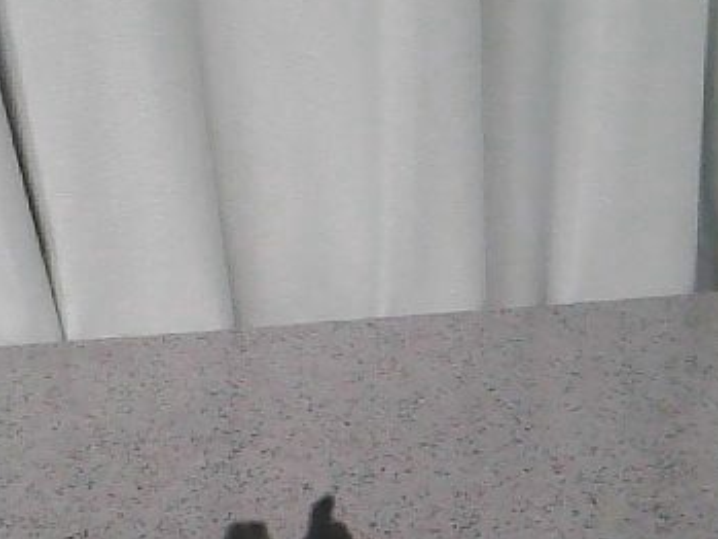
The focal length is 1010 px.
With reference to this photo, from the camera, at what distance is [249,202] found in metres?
0.615

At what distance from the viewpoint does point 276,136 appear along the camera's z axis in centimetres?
59.7

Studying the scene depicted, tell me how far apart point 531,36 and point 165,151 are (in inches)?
8.46

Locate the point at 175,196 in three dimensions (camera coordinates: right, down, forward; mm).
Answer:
(-104, -42, 574)

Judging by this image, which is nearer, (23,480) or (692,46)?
(23,480)

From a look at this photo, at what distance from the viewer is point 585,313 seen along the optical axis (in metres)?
0.631

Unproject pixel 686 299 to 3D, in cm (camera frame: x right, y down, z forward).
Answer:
(20.1, 1.9, 64.5)

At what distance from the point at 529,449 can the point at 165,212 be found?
24.0 centimetres

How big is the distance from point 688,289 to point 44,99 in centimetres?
40.7

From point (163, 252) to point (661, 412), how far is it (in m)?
0.288

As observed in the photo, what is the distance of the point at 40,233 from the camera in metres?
0.582

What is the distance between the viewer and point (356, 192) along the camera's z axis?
1.968ft

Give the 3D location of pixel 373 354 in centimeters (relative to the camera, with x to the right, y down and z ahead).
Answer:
(0.8, 5.0, 59.0)

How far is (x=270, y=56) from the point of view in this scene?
57.8 centimetres

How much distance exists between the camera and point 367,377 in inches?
22.35

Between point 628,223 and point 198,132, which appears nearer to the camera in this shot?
point 198,132

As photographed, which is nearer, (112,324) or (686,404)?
(686,404)

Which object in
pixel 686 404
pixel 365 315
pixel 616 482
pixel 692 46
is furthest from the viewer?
pixel 365 315

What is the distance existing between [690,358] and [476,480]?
0.551 feet

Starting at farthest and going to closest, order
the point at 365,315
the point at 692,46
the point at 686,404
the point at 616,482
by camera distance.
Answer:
the point at 365,315 > the point at 692,46 > the point at 686,404 > the point at 616,482

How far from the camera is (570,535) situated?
1.482 ft

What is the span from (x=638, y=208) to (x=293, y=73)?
8.75 inches

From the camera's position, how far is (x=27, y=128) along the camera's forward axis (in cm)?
54.3
